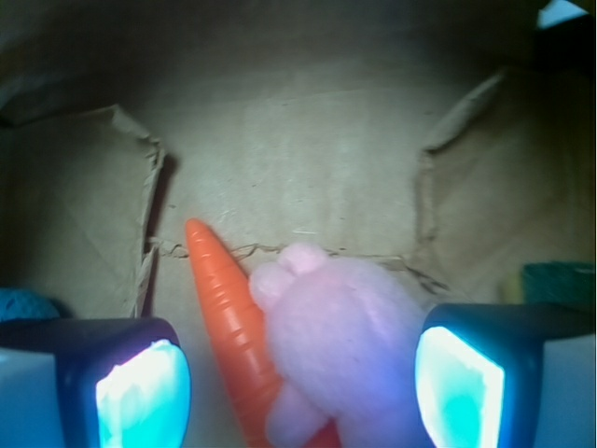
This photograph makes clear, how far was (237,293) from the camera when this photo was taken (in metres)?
0.10

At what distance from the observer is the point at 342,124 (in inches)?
4.65

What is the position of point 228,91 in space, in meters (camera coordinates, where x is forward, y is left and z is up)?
(0.127, 0.023, 0.058)

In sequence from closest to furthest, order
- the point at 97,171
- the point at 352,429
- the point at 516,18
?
the point at 352,429
the point at 516,18
the point at 97,171

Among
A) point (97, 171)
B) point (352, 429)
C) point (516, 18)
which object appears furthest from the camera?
point (97, 171)

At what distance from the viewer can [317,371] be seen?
0.08 metres

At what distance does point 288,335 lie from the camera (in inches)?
3.22

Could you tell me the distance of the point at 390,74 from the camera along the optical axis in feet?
0.38

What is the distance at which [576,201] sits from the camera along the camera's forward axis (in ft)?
0.31

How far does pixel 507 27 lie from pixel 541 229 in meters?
0.07

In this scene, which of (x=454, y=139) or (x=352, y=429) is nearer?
(x=352, y=429)

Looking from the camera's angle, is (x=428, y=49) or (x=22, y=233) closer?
(x=428, y=49)

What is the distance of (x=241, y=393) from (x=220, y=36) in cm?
13.0

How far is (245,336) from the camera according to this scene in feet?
0.31

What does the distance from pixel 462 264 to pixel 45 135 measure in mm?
189

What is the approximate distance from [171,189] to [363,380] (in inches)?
3.94

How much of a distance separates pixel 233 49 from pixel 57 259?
11.8 centimetres

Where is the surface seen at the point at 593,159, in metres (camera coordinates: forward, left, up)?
(0.093, -0.106, 0.024)

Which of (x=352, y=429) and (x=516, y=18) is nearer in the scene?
(x=352, y=429)

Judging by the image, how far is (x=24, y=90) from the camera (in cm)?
12.9

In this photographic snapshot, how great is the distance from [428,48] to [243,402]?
0.14 metres

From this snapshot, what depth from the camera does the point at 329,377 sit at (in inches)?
3.04

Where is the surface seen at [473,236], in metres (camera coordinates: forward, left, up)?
(0.103, -0.065, -0.003)
